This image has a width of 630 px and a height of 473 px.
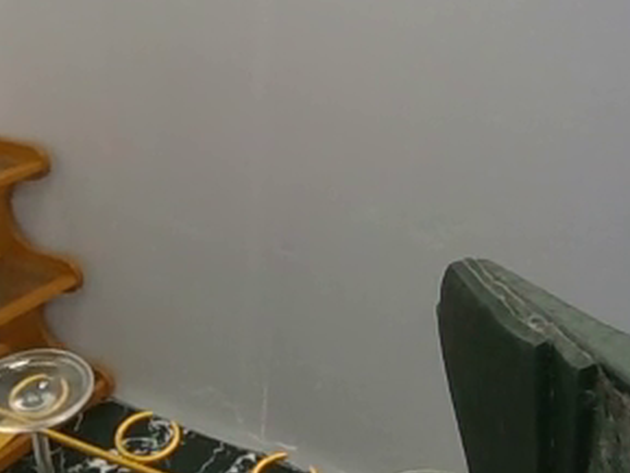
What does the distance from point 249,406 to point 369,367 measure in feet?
0.54

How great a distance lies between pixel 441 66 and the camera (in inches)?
29.65

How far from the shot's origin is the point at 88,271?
1007 millimetres

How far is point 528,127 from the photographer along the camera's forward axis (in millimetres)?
744

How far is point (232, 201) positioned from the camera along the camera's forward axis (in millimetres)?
892

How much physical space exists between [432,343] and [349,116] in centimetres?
23.6

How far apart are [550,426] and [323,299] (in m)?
0.78

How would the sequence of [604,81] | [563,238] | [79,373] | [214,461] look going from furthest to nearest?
1. [214,461]
2. [563,238]
3. [604,81]
4. [79,373]

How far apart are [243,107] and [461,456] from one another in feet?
1.34

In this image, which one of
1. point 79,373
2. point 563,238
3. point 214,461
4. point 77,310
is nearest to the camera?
point 79,373

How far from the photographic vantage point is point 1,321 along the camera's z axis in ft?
2.97

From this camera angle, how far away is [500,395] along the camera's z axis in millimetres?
125

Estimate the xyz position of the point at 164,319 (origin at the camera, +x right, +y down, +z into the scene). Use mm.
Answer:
(-174, 95, 985)

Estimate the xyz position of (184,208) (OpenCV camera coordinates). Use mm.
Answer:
(-142, -31, 919)

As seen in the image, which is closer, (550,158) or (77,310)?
(550,158)

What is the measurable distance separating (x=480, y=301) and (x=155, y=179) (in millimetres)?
816

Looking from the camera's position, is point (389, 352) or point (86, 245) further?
point (86, 245)

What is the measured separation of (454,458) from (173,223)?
1.241 feet

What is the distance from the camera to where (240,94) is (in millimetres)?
843

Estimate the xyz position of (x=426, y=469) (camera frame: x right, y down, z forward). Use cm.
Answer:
(11.1, 23.6, 90.4)

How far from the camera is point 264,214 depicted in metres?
0.88

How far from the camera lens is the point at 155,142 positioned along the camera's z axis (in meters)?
0.90
